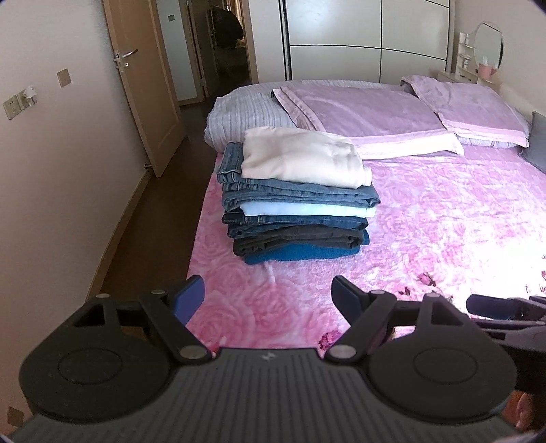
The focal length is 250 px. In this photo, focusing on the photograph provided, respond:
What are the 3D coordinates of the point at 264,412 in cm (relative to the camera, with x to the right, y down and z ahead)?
(-0.1, 3.9, 4.2)

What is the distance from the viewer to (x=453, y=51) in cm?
162.6

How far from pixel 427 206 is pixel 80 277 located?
1.59m

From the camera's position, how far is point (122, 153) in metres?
1.55

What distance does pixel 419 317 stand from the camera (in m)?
0.07

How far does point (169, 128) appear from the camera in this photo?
2.15 metres

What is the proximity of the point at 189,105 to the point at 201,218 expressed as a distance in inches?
124.94

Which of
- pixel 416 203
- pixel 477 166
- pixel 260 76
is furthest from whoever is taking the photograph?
pixel 260 76

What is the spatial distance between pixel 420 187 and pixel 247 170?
63.1cm

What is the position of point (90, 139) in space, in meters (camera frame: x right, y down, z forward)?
(-1.067, -0.505, 1.195)

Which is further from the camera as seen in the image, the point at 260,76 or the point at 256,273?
the point at 260,76

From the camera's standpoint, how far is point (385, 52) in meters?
1.88

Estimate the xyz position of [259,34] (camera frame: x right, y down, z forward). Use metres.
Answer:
(-0.089, -1.701, 1.830)

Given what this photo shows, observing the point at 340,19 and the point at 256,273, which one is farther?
the point at 340,19

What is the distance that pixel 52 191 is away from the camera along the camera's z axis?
0.90m

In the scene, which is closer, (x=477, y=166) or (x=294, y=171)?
(x=294, y=171)

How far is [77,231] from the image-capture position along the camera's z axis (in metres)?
1.10

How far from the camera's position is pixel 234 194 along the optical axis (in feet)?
1.55

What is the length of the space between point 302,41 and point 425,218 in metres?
2.07

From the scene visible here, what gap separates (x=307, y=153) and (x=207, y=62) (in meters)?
3.89

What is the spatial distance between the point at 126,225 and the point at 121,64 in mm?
1163

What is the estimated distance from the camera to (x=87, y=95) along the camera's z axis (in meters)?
1.09

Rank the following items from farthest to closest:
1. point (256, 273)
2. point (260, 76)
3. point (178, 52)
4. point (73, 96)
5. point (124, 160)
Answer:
point (178, 52), point (260, 76), point (124, 160), point (73, 96), point (256, 273)
